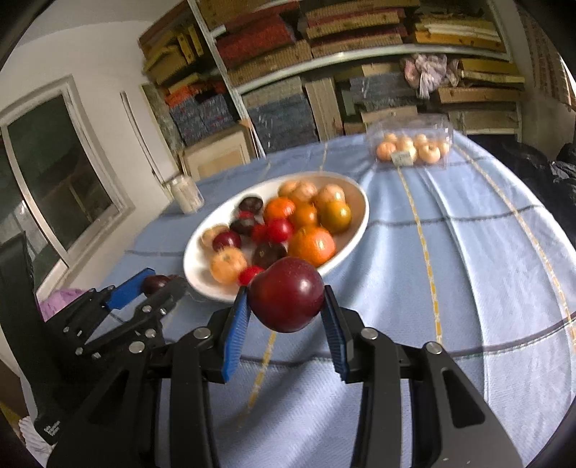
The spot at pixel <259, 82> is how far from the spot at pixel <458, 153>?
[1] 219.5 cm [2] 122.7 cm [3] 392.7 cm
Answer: [2] 122.7 cm
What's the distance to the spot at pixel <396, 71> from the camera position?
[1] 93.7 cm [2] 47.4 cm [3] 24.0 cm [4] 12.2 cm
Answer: [1] 93.7 cm
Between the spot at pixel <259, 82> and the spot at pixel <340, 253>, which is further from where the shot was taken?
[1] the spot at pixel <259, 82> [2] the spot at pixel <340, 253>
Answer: [1] the spot at pixel <259, 82>
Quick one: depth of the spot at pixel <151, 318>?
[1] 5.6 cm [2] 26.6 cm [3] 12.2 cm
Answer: [3] 12.2 cm
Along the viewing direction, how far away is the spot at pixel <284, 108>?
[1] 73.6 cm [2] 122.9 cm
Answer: [2] 122.9 cm
